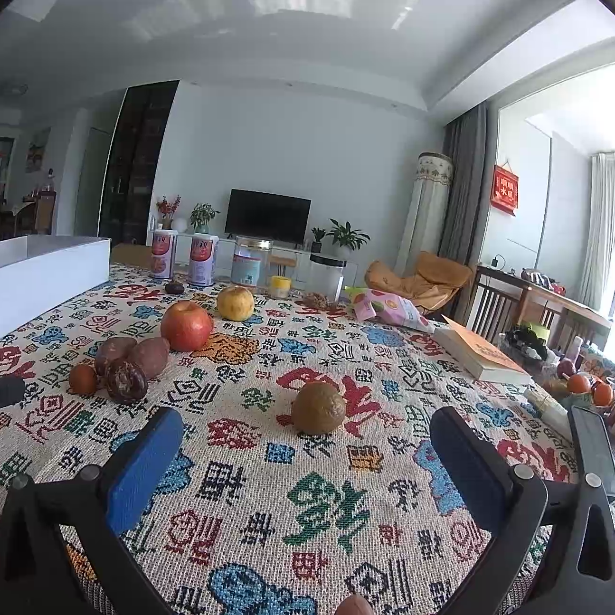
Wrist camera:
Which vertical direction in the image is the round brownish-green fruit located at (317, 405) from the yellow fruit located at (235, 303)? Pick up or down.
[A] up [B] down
B
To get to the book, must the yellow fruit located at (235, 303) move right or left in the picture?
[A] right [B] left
A
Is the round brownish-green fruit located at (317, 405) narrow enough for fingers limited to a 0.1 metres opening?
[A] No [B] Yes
B
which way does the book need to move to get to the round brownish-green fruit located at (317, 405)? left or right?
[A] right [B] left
B
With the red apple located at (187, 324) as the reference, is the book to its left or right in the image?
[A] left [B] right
B
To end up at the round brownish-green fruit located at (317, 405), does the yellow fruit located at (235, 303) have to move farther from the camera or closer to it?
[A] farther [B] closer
B
